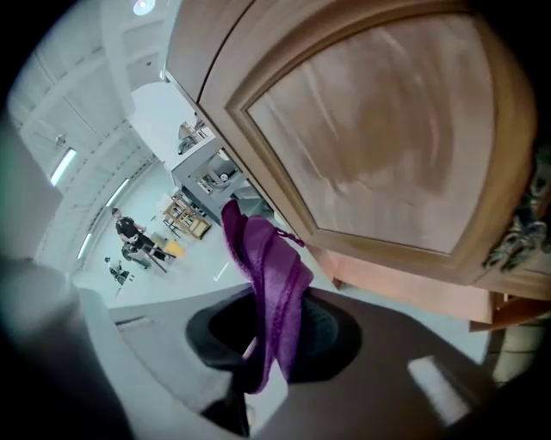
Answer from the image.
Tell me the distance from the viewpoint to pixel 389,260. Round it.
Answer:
The camera is 14cm from pixel 389,260.
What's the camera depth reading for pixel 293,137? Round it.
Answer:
It's 11cm away.
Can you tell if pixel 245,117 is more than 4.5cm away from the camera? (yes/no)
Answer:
yes
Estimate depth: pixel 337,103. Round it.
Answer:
Depth: 6cm.
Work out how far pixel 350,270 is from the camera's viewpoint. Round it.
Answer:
It's roughly 42cm from the lens.
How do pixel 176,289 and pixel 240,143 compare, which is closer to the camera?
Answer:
Pixel 240,143 is nearer.
